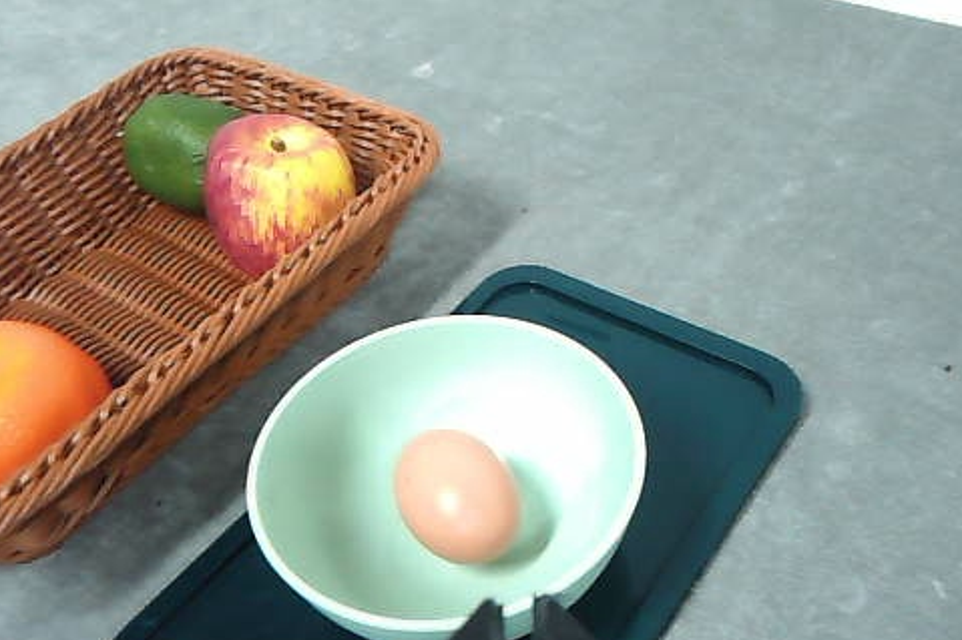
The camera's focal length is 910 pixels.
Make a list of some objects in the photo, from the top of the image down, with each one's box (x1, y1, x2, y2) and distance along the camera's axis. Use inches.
- green avocado: [123, 92, 243, 215], 17.9 in
- red yellow apple: [205, 114, 355, 277], 15.7 in
- brown egg: [394, 429, 520, 564], 12.7 in

